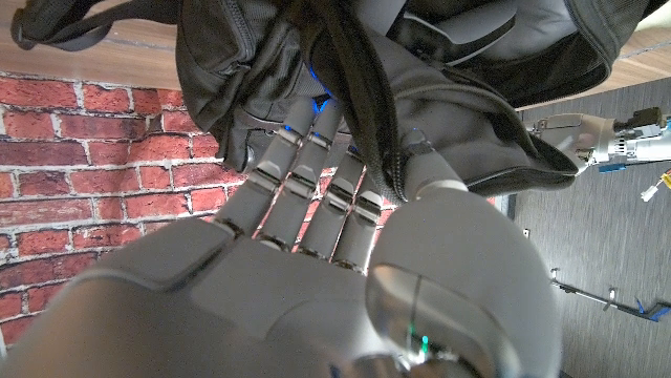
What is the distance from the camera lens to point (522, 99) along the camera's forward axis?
27.2cm

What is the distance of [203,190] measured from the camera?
2.185ft

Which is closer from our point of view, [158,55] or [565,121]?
[565,121]

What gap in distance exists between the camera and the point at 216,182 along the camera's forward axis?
679 mm

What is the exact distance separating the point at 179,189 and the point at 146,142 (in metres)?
0.147

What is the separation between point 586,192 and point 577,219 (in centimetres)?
17.5

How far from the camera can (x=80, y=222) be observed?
64.3 cm

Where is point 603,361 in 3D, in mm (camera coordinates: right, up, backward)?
(1671, -963, -1478)

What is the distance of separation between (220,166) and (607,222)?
2151mm

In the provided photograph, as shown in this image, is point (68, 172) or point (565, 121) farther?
point (68, 172)

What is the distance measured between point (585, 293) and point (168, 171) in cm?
235.4

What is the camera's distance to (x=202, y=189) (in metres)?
0.665

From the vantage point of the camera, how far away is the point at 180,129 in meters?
0.639

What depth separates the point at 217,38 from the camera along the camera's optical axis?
0.615ft

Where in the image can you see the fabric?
[440, 105]

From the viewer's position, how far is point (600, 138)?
365 mm

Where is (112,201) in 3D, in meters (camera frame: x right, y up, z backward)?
(-0.640, -0.010, -0.656)

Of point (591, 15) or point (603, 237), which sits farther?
point (603, 237)
